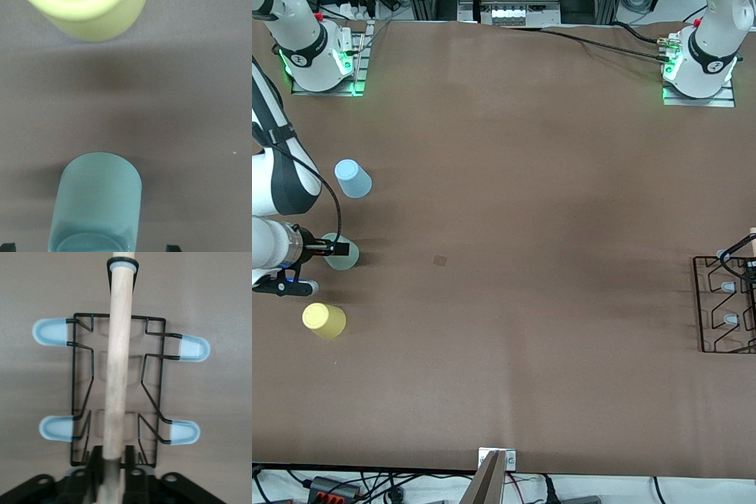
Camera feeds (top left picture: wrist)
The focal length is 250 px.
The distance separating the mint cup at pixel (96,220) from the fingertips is 1.0 inches.
